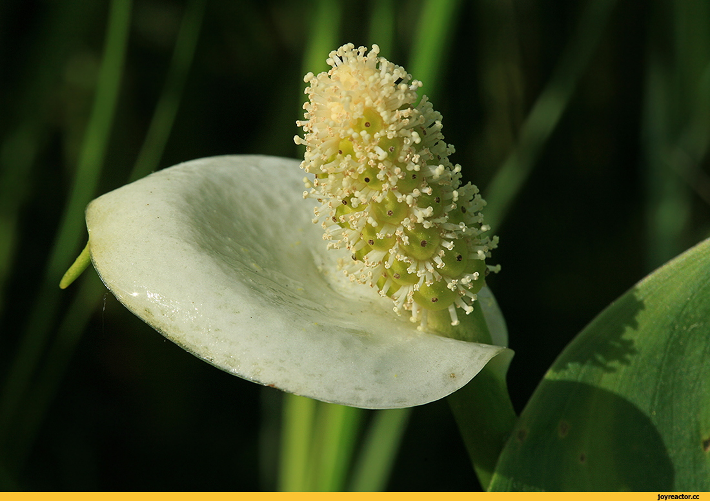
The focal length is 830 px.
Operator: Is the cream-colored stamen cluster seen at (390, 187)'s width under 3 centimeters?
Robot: Yes
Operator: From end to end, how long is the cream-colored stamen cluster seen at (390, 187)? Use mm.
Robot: 25 millimeters
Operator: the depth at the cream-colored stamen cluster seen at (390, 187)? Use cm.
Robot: 6.8 centimeters
